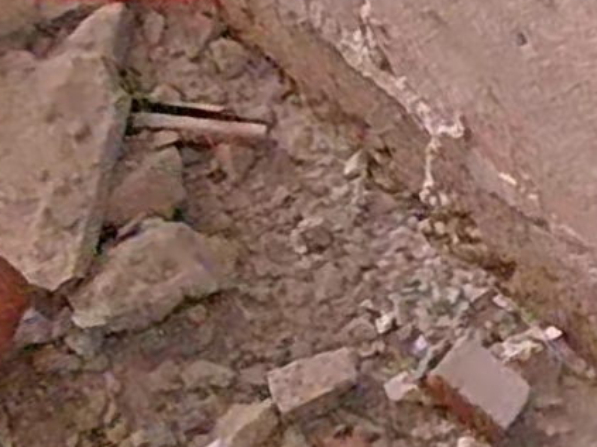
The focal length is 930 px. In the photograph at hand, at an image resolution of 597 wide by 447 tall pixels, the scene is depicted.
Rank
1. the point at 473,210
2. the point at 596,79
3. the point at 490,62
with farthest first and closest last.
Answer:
1. the point at 473,210
2. the point at 490,62
3. the point at 596,79

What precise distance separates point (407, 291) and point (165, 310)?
7.42 inches

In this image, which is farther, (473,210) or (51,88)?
(51,88)

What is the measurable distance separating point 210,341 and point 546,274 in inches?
10.23

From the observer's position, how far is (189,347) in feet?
2.358

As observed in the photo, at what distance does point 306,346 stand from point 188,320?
93 mm

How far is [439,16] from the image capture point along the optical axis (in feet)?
1.763

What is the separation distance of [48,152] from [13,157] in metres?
0.029

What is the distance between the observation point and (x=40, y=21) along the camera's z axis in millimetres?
823

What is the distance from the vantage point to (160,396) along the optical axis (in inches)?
27.80

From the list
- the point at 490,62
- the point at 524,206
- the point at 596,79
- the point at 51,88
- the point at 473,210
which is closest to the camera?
the point at 596,79

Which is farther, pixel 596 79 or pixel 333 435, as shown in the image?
pixel 333 435

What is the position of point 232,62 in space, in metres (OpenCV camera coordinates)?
(-0.058, -0.140, 0.819)

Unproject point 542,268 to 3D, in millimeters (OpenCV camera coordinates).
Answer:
(169, 31, 638)

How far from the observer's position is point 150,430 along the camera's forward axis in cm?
69.8

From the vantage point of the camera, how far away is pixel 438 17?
0.539 m

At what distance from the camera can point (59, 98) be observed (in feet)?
2.412

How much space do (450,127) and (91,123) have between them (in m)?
0.278

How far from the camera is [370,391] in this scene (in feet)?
2.294

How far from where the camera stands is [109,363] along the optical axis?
27.99 inches

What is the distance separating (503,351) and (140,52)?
1.315 ft

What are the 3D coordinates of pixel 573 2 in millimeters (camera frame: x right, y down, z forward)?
(129, -104, 432)

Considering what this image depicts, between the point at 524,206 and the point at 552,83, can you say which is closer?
the point at 552,83
